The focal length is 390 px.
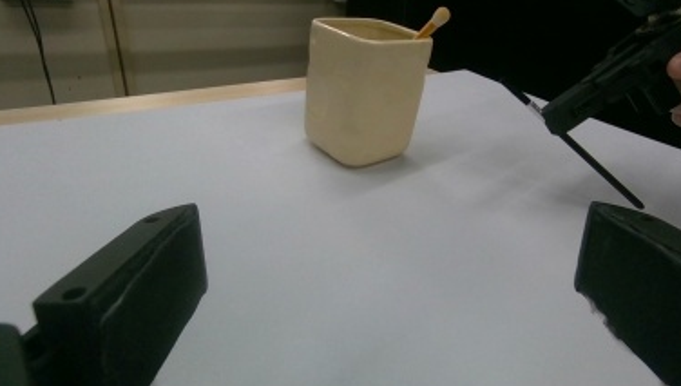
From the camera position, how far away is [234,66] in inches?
63.69

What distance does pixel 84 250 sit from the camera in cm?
23.1

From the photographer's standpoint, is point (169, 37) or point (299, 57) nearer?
point (169, 37)

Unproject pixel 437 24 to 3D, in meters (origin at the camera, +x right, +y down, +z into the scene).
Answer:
(0.079, -0.137, 0.317)

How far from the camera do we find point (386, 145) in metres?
0.348

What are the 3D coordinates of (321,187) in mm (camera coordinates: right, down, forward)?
(-15, -4, 318)

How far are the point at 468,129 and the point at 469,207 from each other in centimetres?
17.0

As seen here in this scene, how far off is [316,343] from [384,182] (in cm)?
17.1

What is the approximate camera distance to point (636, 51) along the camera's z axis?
291 millimetres

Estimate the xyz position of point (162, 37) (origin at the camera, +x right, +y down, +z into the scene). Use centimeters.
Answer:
(-62.7, -54.9, 139.1)

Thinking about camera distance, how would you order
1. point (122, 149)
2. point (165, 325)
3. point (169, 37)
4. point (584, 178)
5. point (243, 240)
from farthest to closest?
point (169, 37) → point (584, 178) → point (122, 149) → point (243, 240) → point (165, 325)

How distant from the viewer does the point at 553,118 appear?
304mm

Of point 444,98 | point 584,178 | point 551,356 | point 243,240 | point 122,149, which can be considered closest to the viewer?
point 551,356

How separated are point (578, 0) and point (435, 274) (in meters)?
1.017

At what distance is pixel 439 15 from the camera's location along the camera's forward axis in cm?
31.3

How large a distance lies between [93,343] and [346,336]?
0.159 m

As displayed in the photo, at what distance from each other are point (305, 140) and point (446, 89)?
29.2cm

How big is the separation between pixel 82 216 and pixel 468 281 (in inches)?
9.87

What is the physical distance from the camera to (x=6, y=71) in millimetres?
1141

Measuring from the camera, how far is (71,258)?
0.741ft

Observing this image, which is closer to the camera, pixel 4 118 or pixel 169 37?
pixel 4 118

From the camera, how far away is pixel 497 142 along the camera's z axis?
43.8cm

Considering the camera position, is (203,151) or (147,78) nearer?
(203,151)
